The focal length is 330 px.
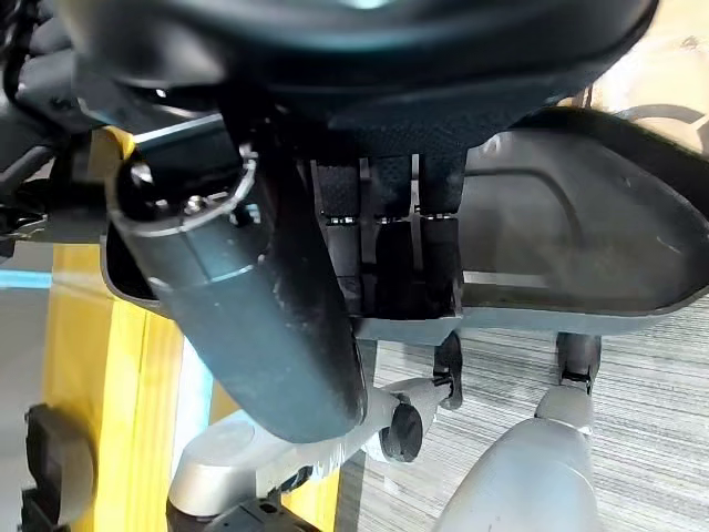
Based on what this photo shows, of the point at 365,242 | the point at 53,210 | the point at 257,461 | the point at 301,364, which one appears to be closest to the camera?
the point at 301,364

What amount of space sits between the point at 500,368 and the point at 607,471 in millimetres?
243

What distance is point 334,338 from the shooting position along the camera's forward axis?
0.080 m

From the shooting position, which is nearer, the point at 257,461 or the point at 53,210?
the point at 53,210

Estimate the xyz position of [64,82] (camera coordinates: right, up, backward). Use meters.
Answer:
(-0.101, 0.068, -0.117)

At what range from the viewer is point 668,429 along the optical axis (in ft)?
1.855

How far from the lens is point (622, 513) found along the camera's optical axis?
59.1 cm

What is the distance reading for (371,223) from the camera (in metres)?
0.123

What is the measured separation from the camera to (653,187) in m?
0.197

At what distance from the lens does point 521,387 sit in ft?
2.248

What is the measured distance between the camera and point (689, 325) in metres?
0.562

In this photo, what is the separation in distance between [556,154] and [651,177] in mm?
55

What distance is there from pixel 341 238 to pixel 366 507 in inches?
38.84

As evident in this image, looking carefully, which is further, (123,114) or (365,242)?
(365,242)

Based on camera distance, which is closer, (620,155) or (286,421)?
(286,421)

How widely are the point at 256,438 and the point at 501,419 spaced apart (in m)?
0.566

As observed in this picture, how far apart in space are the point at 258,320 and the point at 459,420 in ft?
2.635

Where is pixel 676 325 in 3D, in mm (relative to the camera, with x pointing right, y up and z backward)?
(552, -84, -572)

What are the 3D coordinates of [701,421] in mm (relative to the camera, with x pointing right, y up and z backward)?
(571, -239, -541)

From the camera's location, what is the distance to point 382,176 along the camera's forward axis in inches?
4.36

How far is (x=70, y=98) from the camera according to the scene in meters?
0.124

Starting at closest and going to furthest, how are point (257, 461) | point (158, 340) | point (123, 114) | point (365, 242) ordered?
point (123, 114) < point (365, 242) < point (257, 461) < point (158, 340)

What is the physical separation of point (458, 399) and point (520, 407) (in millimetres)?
122
